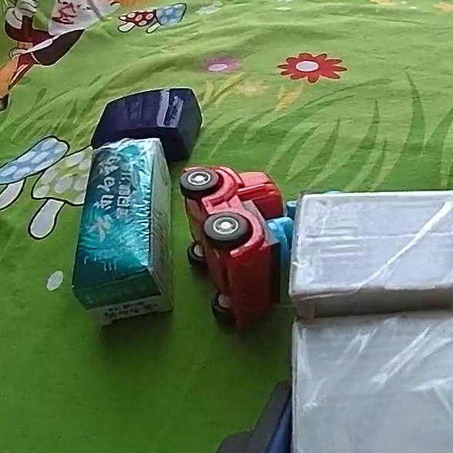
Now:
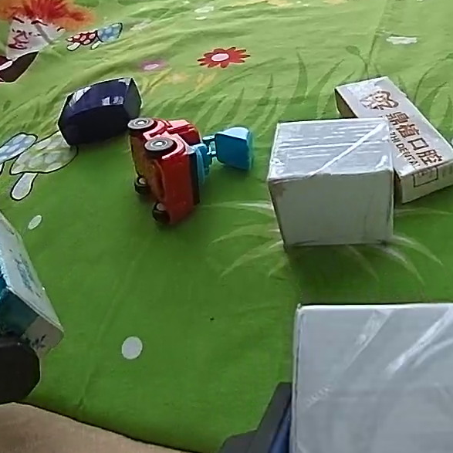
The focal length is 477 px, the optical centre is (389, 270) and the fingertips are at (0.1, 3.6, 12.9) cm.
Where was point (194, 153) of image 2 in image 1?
[276, 241]
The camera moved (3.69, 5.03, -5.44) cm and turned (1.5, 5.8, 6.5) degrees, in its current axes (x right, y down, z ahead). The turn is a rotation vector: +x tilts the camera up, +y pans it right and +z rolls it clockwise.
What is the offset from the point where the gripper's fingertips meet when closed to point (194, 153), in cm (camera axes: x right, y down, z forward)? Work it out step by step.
In image 1: (276, 241)
Lens distortion: too large to triangulate
Estimated depth ≈ 18.9 cm
Right of the camera ≈ -8.4 cm
Down from the camera ≈ -5.0 cm
Offset = (right, down, depth) − fingertips = (-8.4, -5.0, 18.9) − (0.1, 3.6, 12.9) = (-8.5, -8.6, 6.0) cm
Between the fingers? no
